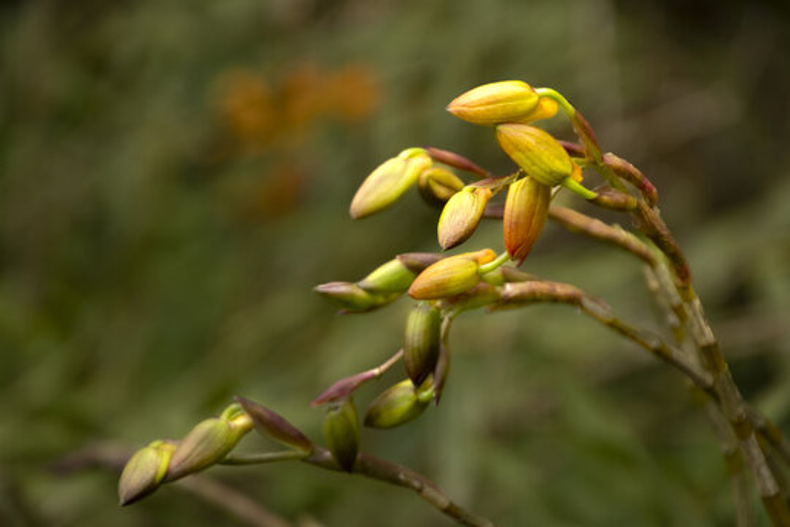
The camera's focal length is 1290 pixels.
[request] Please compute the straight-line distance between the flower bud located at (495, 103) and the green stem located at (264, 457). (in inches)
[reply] 3 in
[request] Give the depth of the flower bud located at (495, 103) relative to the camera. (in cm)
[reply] 26 cm
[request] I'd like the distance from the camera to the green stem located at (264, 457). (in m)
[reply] 0.27 m
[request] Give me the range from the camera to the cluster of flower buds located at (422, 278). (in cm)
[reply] 26 cm
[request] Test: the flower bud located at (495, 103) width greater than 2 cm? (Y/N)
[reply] N
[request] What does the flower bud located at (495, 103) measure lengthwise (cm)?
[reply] 2 cm
